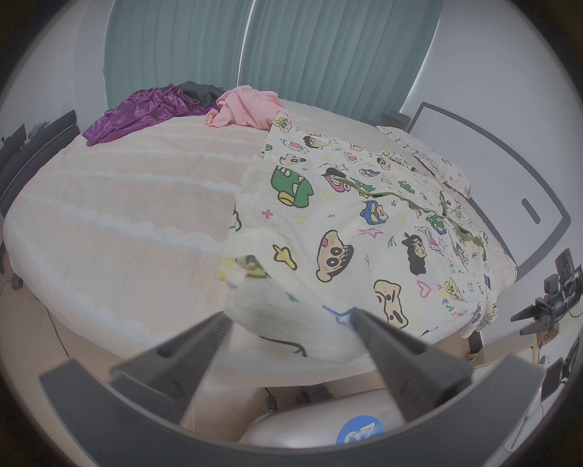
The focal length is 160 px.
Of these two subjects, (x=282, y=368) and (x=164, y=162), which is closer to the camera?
(x=282, y=368)

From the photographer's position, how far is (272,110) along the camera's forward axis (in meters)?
0.306

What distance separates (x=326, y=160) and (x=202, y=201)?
22.2cm

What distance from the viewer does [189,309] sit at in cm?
8.3

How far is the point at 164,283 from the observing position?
8.7cm

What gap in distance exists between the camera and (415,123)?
998 millimetres

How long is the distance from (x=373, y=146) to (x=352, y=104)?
1.249 m

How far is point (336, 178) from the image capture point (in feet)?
0.674

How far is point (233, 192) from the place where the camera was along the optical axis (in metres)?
0.160

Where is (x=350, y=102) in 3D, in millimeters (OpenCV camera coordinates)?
(598, -1297, 1223)

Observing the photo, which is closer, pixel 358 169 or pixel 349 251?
pixel 349 251

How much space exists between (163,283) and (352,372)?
0.150 metres

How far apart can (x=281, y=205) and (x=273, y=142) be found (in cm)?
19.8

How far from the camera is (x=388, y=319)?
0.352 ft

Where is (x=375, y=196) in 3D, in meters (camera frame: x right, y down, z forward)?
(0.129, -0.056, 0.217)

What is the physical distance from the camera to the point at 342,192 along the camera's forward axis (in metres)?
0.195

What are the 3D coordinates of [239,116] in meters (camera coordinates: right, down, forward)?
(-0.120, -0.277, 0.311)

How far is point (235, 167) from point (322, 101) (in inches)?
63.06

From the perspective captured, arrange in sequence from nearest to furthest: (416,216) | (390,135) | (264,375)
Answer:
(264,375) < (416,216) < (390,135)

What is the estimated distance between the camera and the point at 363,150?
351mm

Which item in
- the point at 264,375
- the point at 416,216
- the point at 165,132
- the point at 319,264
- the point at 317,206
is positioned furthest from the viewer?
the point at 165,132

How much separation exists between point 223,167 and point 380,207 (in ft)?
0.733

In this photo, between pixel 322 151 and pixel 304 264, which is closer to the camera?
pixel 304 264
